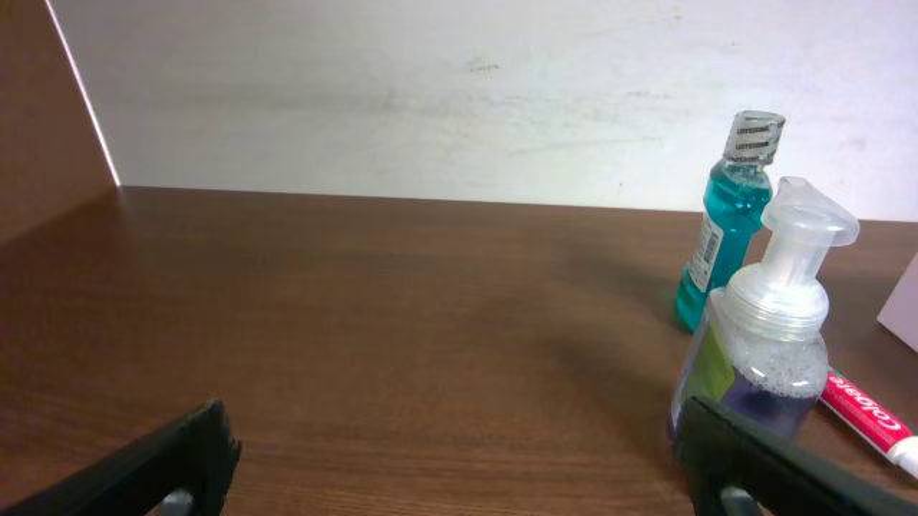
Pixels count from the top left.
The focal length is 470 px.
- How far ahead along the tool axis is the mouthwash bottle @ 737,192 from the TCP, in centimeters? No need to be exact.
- Looks like 25 centimeters.
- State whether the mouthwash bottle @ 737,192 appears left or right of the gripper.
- Should be right.
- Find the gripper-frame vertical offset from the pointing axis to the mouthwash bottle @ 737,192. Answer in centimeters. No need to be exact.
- Move 3 centimeters down.
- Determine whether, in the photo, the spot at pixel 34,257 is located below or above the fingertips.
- In the photo, the spot at pixel 34,257 is above the fingertips.
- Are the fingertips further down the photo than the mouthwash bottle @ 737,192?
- Yes.
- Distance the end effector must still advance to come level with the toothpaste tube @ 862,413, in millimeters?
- Around 154 millimeters to go.
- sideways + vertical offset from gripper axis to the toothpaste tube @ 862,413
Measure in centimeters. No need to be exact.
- It's 26 centimeters to the right and 15 centimeters down.
